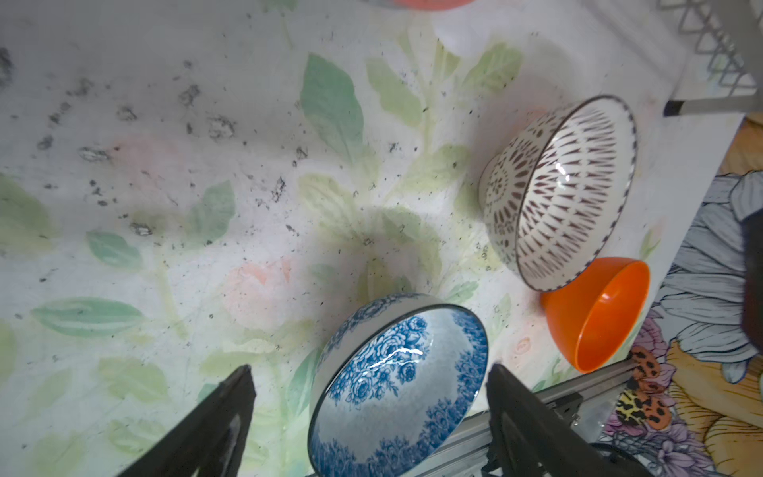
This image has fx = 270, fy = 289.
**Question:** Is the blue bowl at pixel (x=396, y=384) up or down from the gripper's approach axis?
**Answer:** Shift down.

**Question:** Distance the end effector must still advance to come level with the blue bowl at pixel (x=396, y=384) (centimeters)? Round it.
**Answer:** Around 7 cm to go.

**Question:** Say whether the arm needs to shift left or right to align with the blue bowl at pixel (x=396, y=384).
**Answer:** For the blue bowl at pixel (x=396, y=384), it's right.

